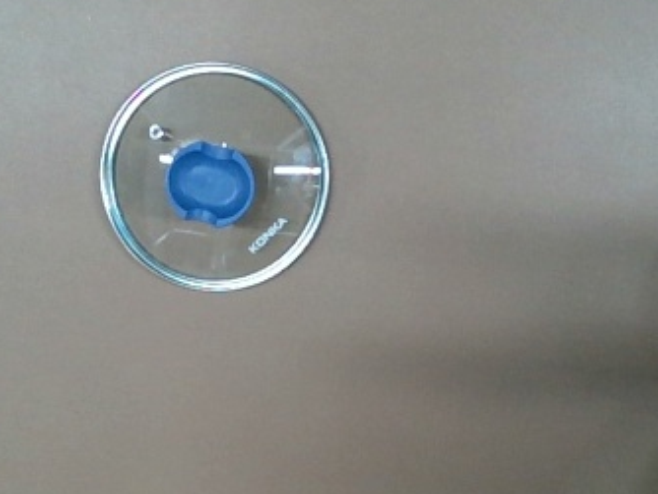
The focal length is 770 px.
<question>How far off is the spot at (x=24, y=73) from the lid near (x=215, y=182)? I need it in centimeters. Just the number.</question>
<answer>17.4</answer>
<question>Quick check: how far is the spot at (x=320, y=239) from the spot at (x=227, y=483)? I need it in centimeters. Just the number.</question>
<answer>21.8</answer>
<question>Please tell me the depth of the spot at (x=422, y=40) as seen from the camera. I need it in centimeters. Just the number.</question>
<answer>58.0</answer>
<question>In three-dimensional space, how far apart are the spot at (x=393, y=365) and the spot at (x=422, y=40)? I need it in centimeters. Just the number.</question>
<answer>25.1</answer>
